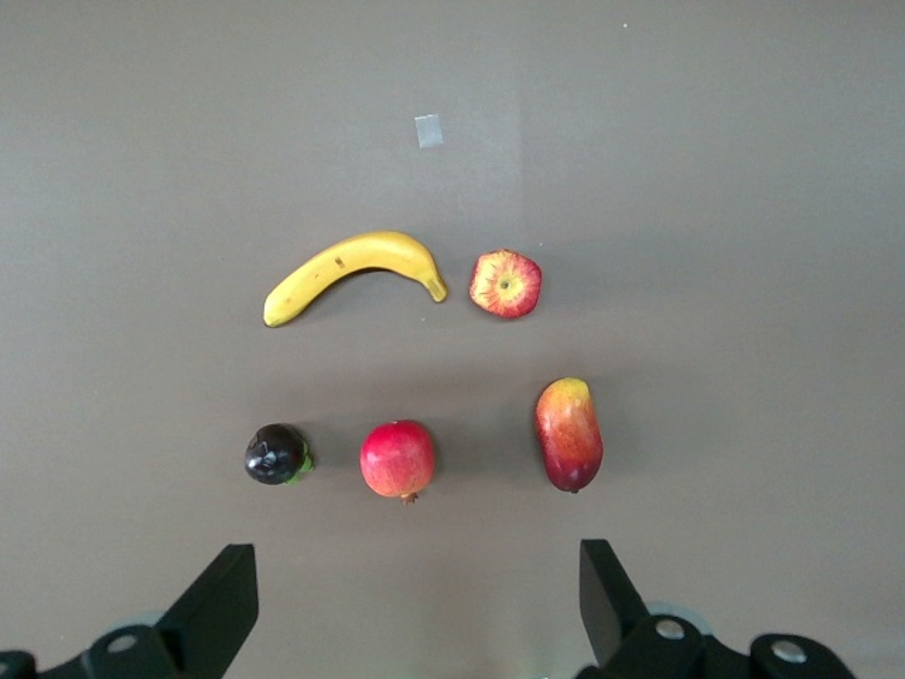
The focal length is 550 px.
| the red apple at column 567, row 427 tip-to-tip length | 11.4 centimetres |
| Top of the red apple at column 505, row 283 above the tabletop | 6.0 centimetres |
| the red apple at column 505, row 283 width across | 6.6 centimetres |
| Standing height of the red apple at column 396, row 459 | 6.4 centimetres |
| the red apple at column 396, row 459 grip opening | 7.5 centimetres |
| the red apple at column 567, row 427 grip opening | 6.0 centimetres |
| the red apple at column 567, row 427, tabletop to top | 5.3 centimetres |
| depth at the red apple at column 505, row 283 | 51.7 centimetres |
